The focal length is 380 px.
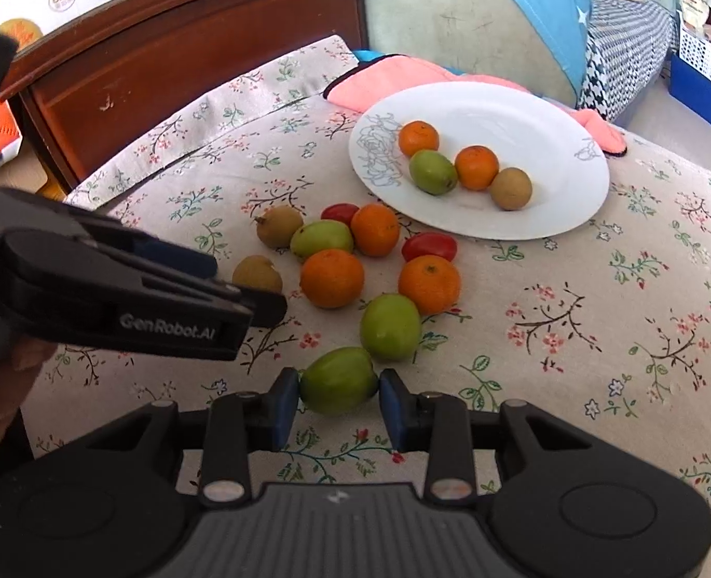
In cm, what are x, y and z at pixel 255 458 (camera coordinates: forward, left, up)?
(16.2, 4.5, -7.8)

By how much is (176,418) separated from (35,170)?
19.35 inches

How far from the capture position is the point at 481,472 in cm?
14.0

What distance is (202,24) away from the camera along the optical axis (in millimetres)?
317

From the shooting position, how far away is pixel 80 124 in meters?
0.285

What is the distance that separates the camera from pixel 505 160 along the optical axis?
0.886 feet

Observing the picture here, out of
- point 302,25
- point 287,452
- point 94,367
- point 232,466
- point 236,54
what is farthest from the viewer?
point 302,25

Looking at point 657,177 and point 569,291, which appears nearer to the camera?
point 569,291

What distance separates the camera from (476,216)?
231mm

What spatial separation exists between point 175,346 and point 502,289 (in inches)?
6.59

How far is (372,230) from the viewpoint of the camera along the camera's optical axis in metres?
0.215

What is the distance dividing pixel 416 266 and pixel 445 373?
2.14 inches

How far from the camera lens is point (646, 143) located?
11.84 inches

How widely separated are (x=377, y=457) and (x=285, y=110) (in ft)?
1.166

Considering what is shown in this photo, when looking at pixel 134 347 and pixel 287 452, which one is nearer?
pixel 134 347

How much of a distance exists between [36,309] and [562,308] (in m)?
0.229

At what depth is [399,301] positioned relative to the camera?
17.8 cm

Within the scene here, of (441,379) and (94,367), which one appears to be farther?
(94,367)

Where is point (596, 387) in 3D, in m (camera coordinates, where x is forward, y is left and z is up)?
(0.164, -0.123, -0.050)

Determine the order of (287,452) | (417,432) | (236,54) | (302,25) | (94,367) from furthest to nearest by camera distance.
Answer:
(302,25) > (236,54) > (94,367) > (287,452) > (417,432)

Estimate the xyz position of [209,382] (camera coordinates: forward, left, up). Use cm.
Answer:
(18.9, 7.6, -4.9)

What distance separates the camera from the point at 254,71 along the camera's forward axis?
377 millimetres

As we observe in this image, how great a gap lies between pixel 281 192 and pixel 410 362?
0.534 ft
